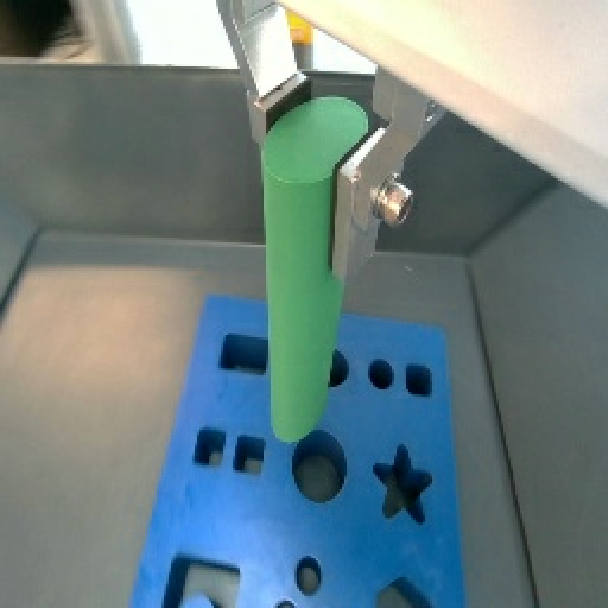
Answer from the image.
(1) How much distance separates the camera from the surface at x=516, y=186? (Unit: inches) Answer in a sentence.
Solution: The surface at x=516, y=186 appears at a camera distance of 15.4 inches.
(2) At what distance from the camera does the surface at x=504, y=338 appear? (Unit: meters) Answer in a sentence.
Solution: From the viewpoint of this photo, the surface at x=504, y=338 is 0.374 meters away.
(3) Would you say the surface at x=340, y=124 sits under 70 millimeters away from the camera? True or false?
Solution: false
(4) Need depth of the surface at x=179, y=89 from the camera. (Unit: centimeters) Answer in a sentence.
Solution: Along the camera's viewing axis, the surface at x=179, y=89 is 35.8 centimeters out.
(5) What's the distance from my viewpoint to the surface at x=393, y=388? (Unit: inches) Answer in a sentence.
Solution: The surface at x=393, y=388 appears at a camera distance of 12.6 inches.
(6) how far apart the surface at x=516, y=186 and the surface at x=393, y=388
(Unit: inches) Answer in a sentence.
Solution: The vector from the surface at x=516, y=186 to the surface at x=393, y=388 has a length of 8.8 inches.
